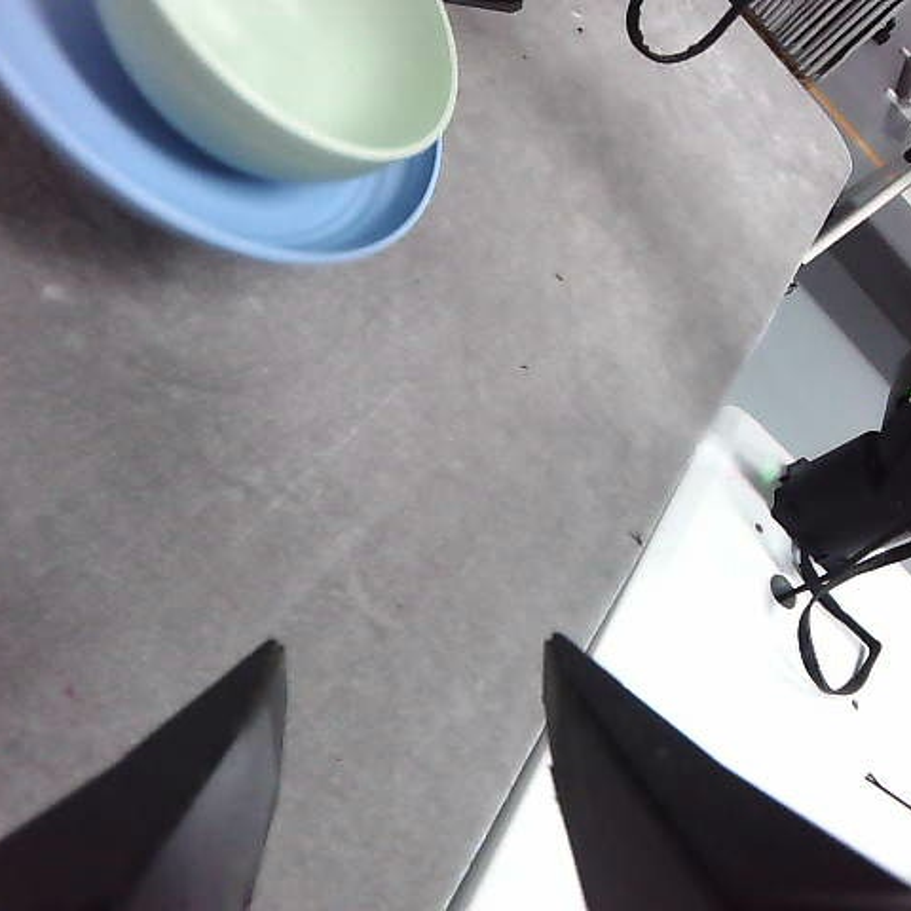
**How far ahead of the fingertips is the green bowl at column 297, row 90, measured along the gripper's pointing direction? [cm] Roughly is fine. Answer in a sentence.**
The remaining forward travel before the fingers are even with the green bowl at column 297, row 90 is 31 cm.

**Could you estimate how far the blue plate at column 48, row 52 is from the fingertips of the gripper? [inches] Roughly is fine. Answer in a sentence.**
The gap between the jaw tips and the blue plate at column 48, row 52 is about 12 in.

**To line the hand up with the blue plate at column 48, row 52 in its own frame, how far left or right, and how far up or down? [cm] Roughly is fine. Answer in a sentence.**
The in-plane displacement from the gripper axis to the blue plate at column 48, row 52 amounts to 14 cm left and 10 cm up.

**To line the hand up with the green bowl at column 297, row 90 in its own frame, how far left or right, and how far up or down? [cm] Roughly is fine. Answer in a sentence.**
The sideways and vertical offset from the gripper's axis to the green bowl at column 297, row 90 is 5 cm left and 9 cm up.

